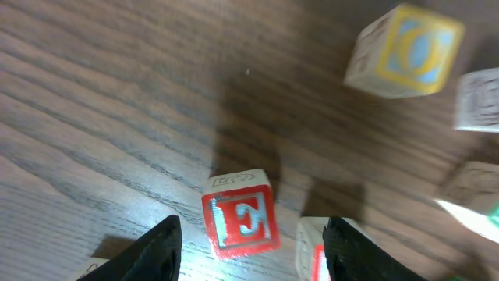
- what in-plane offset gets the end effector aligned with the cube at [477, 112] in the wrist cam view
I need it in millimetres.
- right: 114 mm, up: 29 mm
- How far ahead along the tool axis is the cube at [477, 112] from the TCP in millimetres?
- 49 mm
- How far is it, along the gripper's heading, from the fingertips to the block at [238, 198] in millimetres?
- 14 mm
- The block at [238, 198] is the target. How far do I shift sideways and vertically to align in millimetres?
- left: 5 mm, up: 4 mm
